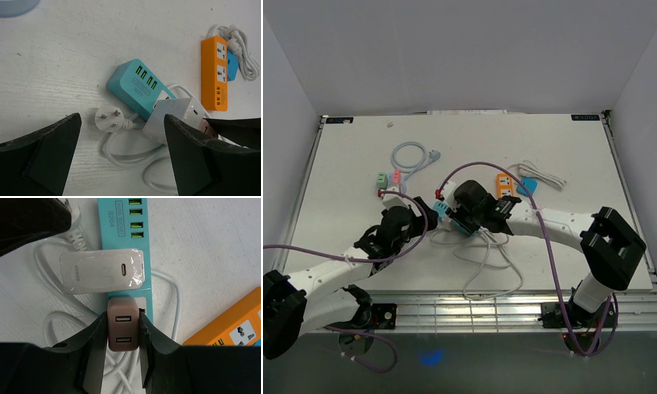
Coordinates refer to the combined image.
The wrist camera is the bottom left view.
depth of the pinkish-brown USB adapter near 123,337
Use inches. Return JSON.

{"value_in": 5.0}

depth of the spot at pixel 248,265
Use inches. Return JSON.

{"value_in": 9.2}

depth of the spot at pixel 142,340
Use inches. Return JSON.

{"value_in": 3.3}

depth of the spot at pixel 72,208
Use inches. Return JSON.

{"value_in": 6.3}

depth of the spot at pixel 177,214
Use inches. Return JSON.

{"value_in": 7.9}

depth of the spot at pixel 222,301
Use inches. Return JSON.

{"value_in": 9.4}

